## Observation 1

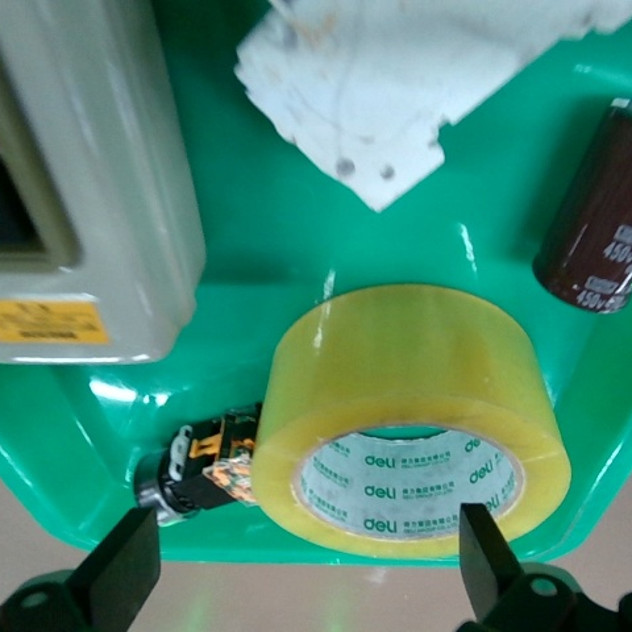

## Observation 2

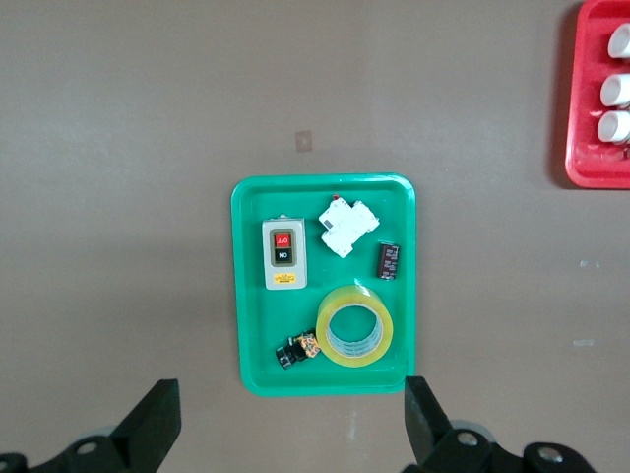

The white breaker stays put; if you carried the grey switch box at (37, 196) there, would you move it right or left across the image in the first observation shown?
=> right
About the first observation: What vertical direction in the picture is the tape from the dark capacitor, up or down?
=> down
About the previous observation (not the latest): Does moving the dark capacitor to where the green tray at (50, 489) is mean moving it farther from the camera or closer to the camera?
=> farther
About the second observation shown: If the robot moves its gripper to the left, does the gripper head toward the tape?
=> no
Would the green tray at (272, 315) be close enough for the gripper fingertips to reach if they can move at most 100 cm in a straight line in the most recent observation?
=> yes
